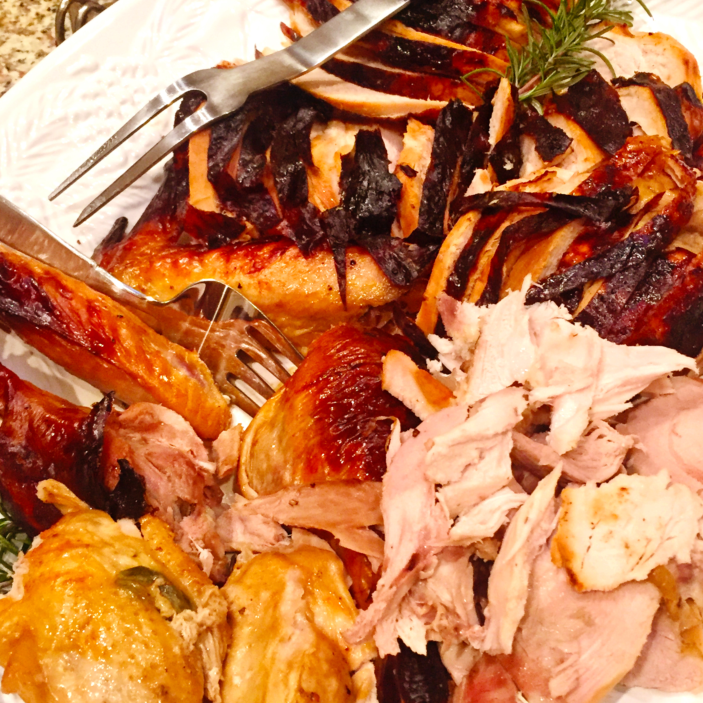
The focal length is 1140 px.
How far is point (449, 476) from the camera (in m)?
0.364
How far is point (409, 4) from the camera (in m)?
0.462
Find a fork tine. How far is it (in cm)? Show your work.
Position in the image: (127, 130)
Edges: (48, 198), (185, 81)
Size in the image = sqrt((185 - 48)**2 + (198 - 81)**2) = 180 px
True size ~ 7.3 cm
Depth = focal length * true size / size in the image = 1140 * 7.3 / 180 = 46.2 cm
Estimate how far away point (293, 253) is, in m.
0.438
